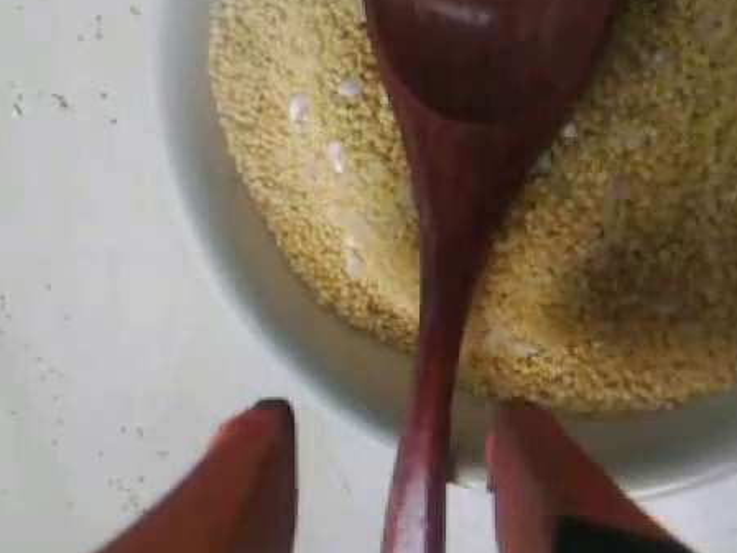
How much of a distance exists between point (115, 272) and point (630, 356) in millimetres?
172

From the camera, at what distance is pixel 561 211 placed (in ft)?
0.42

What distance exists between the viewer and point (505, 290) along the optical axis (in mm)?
138

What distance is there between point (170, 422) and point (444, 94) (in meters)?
0.18

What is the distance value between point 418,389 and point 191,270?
12.1cm

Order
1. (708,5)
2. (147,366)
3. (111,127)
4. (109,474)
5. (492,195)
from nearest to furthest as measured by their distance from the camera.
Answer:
(708,5)
(492,195)
(111,127)
(147,366)
(109,474)

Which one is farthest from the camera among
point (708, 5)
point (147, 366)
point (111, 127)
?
point (147, 366)

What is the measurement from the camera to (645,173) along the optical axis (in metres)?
0.12

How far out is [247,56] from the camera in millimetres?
146

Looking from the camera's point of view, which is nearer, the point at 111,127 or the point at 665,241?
the point at 665,241

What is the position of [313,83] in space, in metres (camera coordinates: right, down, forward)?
(-0.010, -0.034, 0.143)

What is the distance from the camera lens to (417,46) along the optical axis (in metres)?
0.12

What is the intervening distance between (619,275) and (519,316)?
0.02 meters

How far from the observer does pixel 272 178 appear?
0.15m

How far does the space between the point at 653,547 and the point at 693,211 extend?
2.14 inches

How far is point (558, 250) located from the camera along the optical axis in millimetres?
131

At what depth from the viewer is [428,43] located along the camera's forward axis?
0.12m

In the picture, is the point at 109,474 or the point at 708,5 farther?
the point at 109,474

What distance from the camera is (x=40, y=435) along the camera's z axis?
0.978ft

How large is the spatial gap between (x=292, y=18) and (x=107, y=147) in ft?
0.38

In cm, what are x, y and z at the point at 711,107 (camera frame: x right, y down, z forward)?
(4.7, -2.3, 10.9)

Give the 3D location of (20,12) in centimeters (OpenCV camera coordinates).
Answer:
(-10.1, -7.7, 23.8)

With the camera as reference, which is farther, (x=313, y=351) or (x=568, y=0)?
(x=313, y=351)
